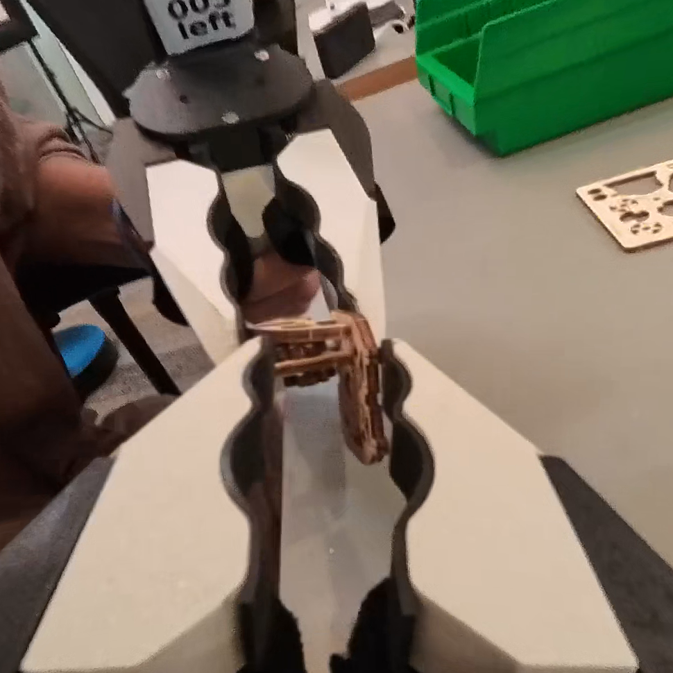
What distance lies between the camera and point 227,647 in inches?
2.61

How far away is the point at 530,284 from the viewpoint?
34.5 centimetres

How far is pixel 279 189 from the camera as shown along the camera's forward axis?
213mm

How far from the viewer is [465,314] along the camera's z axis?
1.125 feet

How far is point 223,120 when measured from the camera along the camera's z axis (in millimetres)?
220

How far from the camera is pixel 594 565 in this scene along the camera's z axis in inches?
2.81

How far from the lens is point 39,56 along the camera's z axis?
3729 millimetres

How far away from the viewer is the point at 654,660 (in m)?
0.06

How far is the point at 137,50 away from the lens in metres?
1.35
